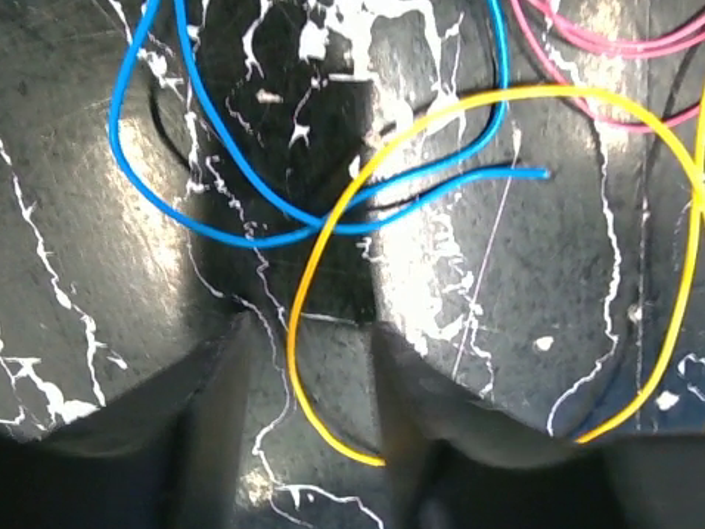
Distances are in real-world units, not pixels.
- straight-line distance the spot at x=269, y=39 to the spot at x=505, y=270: 3.3 in.
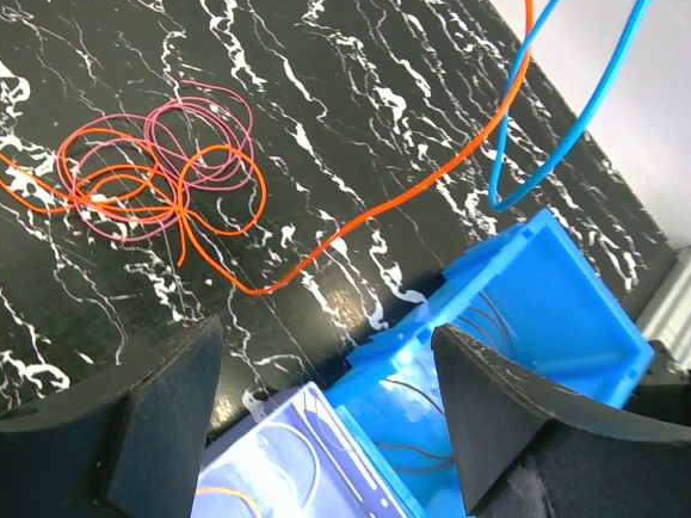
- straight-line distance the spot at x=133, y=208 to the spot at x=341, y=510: 11.2 in.
